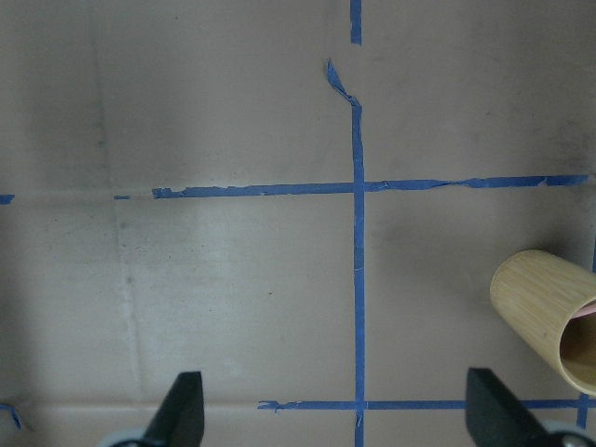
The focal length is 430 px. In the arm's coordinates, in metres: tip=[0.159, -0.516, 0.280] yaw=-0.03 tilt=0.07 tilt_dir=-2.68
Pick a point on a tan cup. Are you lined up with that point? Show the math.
Tan cup: pixel (549, 318)
Spot straight below the gripper: (329, 246)
Gap right in the image ≈ 0.166 m
Gap up in the image ≈ -0.036 m
Image right, in the arm's axes = (cos(yaw), sin(yaw)) = (cos(-0.03), sin(-0.03)) = (1.000, -0.030)
Image up, in the arm's axes = (-sin(yaw), cos(yaw)) = (0.030, 1.000)
Move = gap right × image right + gap up × image up = 0.166 × (1.000, -0.030) + (-0.036) × (0.030, 1.000) = (0.165, -0.041) m
Target = tip + move = (0.159, -0.516) + (0.165, -0.041) = (0.324, -0.557) m
Length of the move = √(0.165² + (-0.041)²) = 0.170 m
Lined up (within 0.02 m)? 0.170 ≥ 0.02, so no
